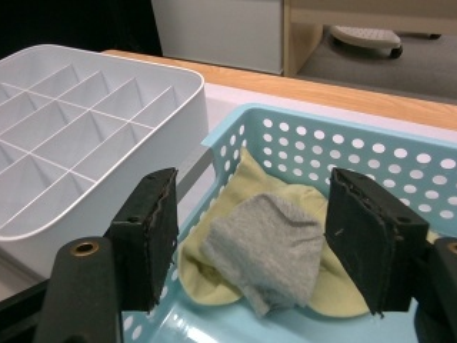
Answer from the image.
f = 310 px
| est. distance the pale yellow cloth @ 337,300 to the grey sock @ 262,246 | 67 mm |
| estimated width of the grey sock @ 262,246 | 81 mm |
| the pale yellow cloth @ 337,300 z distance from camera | 214 mm |
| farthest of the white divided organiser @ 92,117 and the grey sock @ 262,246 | the white divided organiser |
